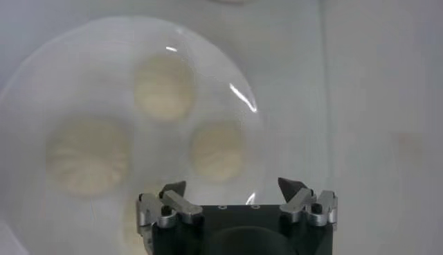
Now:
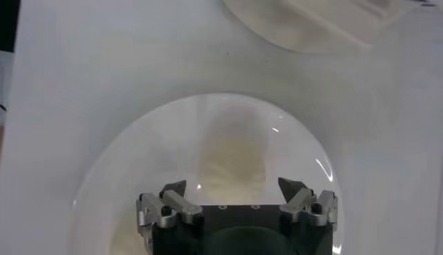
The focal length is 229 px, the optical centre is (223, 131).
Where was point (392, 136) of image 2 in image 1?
[280, 78]
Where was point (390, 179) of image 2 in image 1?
[284, 111]
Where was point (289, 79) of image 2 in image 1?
[199, 27]
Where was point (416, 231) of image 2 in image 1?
[306, 149]
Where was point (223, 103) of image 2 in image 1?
[144, 35]
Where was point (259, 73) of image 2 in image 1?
[173, 19]
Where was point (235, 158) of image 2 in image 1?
[160, 88]
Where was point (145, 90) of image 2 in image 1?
[61, 21]
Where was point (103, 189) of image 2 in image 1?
[21, 112]
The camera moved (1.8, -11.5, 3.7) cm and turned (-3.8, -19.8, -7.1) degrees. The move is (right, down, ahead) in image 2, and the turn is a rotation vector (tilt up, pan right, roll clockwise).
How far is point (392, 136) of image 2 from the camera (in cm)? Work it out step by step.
Match in image 1: (280, 78)
Lens distortion: small
Without the rotation = (280, 78) rotated by (3.8, 19.8, 7.1) degrees = (387, 65)
Shift in y = 65 - 136 = -71 px
Pixels from centre = 65 - 131 = -66 px
Depth = (focal length × move down - pixels from centre × move ahead) / shift = (229 × (-11.5) - (-66) × 3.7) / (-71) = (-2633.5 - (-244.2)) / (-71) = -2389.3 / (-71) = 33.7 cm
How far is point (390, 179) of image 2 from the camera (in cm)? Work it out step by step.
Match in image 1: (284, 111)
Lens distortion: small
Without the rotation = (284, 111) rotated by (3.8, 19.8, 7.1) degrees = (386, 105)
Shift in y = 105 - 179 = -74 px
Pixels from centre = 105 - 131 = -26 px
Depth = (focal length × move down - pixels from centre × move ahead) / shift = (229 × (-11.5) - (-26) × 3.7) / (-74) = (-2633.5 - (-96.2)) / (-74) = -2537.3 / (-74) = 34.3 cm
